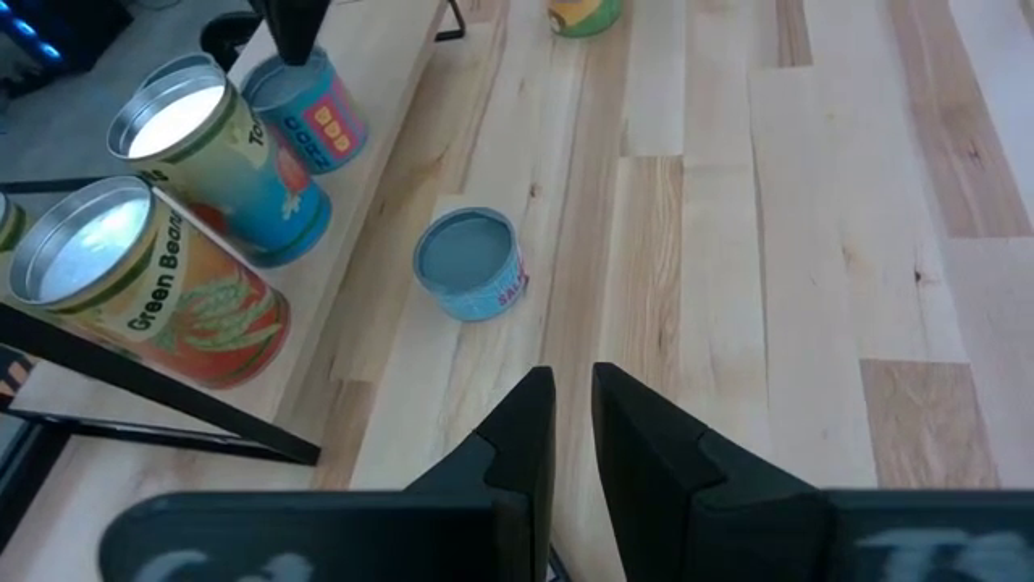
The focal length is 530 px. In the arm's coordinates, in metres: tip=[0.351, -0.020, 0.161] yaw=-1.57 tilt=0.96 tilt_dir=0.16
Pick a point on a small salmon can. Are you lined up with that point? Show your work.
Small salmon can: at (469, 265)
Where the gripper would land if lowered vertically: (623, 534)
Offset right in the image ≈ -0.077 m
Offset up in the image ≈ 0.151 m
Image right, in the arm's axes = (cos(yaw), sin(yaw)) = (cos(-1.57), sin(-1.57)) = (0.001, -1.000)
Image up, in the arm's axes = (-sin(yaw), cos(yaw)) = (1.000, 0.001)
Move = offset right · image right + offset up · image up = -0.077 · (0.001, -1.000) + 0.151 · (1.000, 0.001) = (0.151, 0.077) m
New position = tip + move = (0.351, -0.020) + (0.151, 0.077) = (0.502, 0.057) m
Distance to move = √(0.151² + 0.077²) = 0.169 m
Lined up (within 0.02 m)? 0.169 ≥ 0.02, so no
